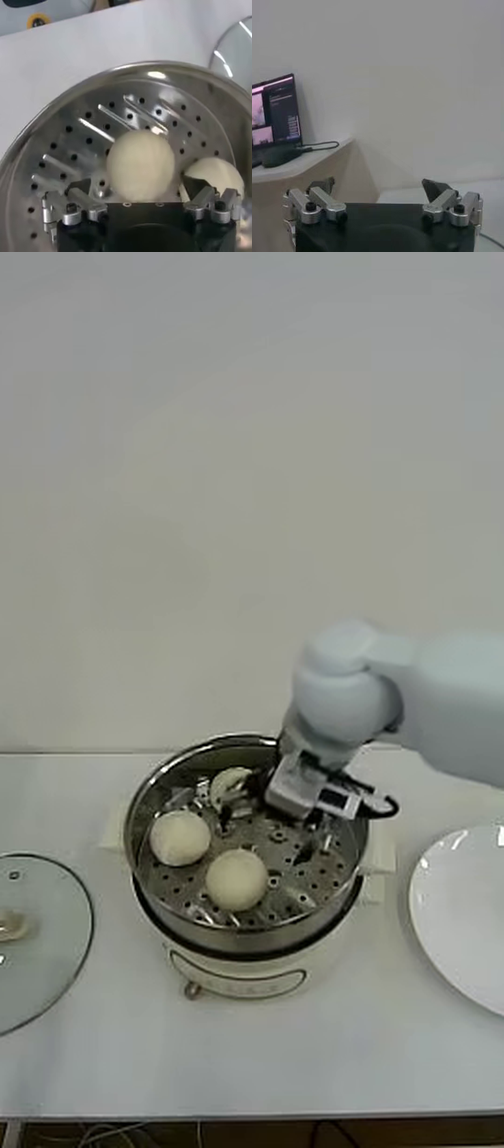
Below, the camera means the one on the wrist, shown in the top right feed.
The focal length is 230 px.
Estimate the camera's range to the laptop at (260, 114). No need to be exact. The depth is 82 centimeters.
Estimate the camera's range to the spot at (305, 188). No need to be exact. The depth is 85 centimeters.
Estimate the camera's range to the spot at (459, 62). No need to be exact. The depth is 65 centimeters.
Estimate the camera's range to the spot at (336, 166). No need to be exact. The depth is 80 centimeters.
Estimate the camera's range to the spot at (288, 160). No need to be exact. The depth is 54 centimeters.
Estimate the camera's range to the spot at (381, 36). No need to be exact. The depth is 70 centimeters.
